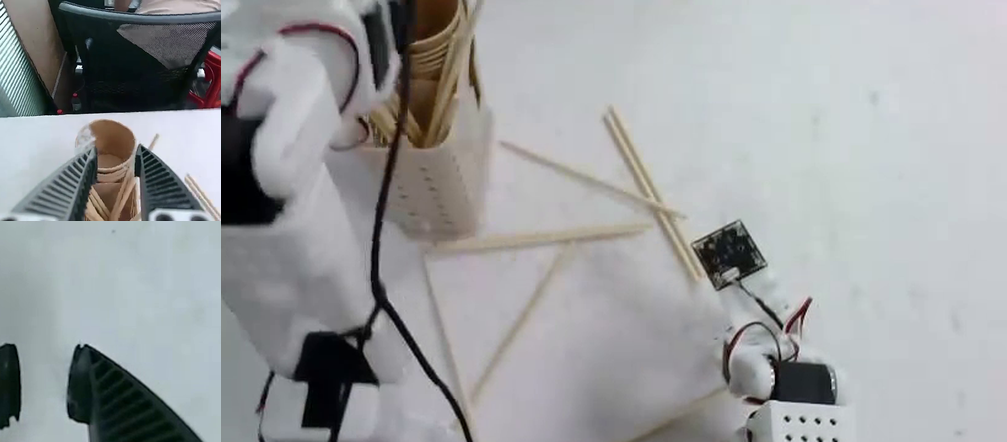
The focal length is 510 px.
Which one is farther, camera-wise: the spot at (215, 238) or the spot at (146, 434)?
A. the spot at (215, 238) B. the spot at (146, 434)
A. the spot at (215, 238)
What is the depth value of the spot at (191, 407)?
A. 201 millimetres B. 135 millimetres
A. 201 millimetres
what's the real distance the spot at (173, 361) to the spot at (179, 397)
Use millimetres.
15 millimetres.
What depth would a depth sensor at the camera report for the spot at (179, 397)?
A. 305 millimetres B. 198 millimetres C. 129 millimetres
B. 198 millimetres
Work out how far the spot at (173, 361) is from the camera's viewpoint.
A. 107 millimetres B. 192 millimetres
B. 192 millimetres
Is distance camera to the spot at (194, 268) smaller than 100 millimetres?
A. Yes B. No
B. No
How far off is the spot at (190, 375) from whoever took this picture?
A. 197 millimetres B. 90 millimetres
A. 197 millimetres
